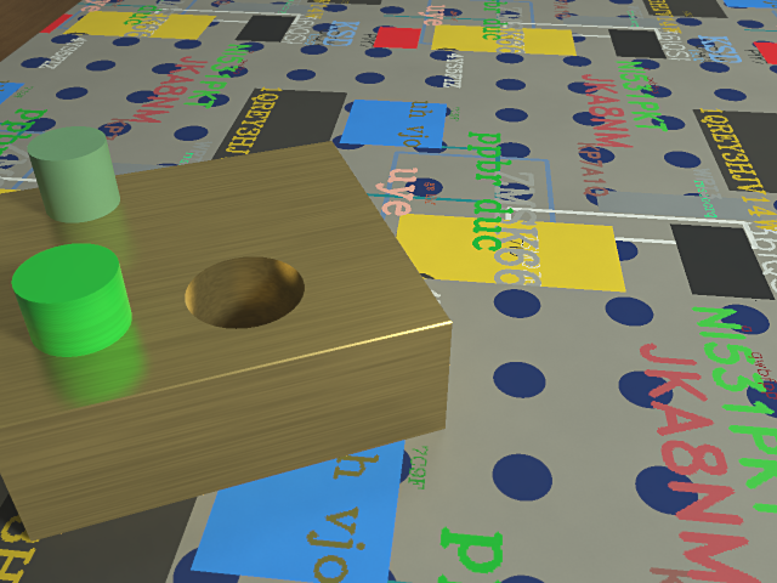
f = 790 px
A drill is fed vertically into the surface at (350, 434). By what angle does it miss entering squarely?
90 deg.
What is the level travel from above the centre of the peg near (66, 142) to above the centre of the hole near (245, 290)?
9.8 centimeters.
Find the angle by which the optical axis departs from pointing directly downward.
53 deg.
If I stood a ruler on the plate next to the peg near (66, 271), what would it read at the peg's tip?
2.2 centimeters.
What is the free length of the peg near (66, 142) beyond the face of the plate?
2.9 centimeters.
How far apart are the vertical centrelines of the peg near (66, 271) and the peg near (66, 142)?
8.3 centimeters.
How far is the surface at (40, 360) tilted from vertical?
89 deg.
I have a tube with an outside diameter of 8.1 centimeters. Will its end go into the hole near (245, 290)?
No.
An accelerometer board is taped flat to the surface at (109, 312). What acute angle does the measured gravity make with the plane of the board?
0 deg.
